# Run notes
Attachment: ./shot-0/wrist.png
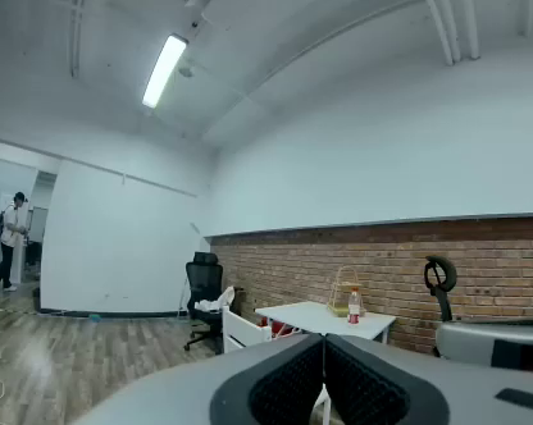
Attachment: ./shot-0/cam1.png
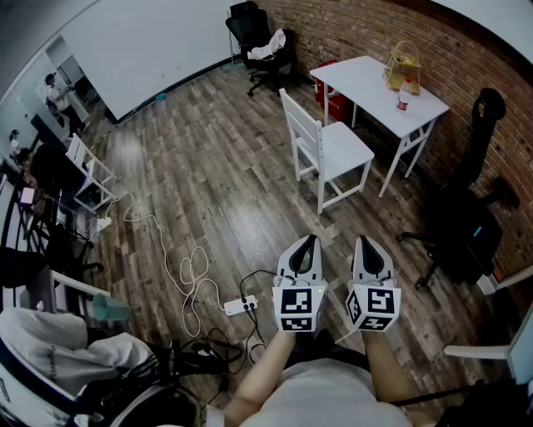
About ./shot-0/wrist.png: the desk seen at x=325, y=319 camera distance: 1.01m.
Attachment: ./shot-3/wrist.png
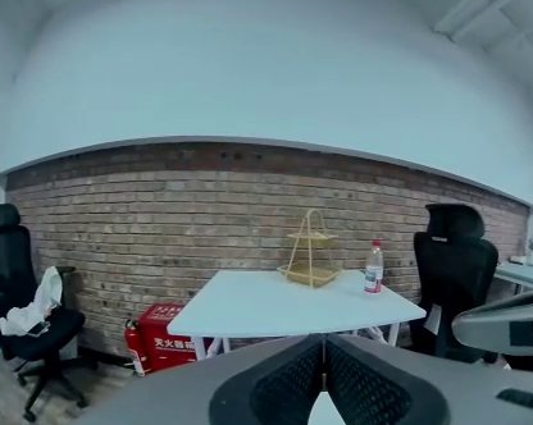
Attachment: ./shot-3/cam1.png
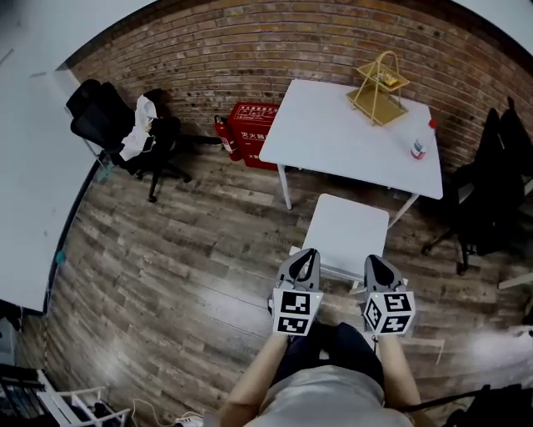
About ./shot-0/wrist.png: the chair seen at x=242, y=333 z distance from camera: 0.69m.
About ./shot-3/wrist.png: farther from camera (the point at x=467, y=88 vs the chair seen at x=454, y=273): The point at x=467, y=88.
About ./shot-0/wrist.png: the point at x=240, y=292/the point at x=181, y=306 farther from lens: The point at x=181, y=306.
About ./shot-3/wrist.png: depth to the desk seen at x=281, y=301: 0.64m.
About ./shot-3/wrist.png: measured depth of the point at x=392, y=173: 1.03m.
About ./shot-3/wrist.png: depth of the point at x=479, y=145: 0.89m.
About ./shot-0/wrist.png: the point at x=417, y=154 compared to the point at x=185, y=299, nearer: The point at x=417, y=154.
